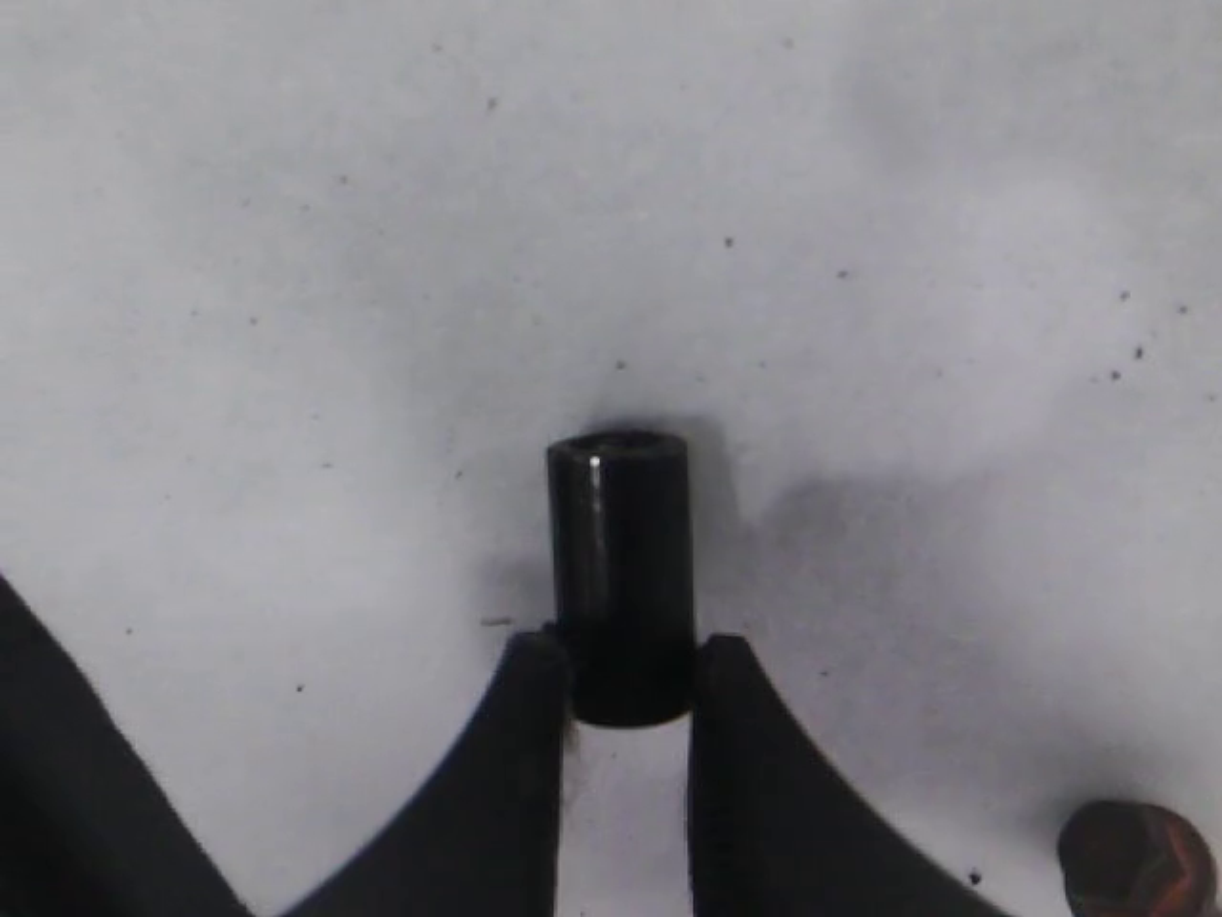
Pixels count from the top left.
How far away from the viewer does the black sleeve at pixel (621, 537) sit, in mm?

I'd say 111 millimeters.

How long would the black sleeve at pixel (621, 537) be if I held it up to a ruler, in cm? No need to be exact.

Roughly 4 centimeters at its longest.

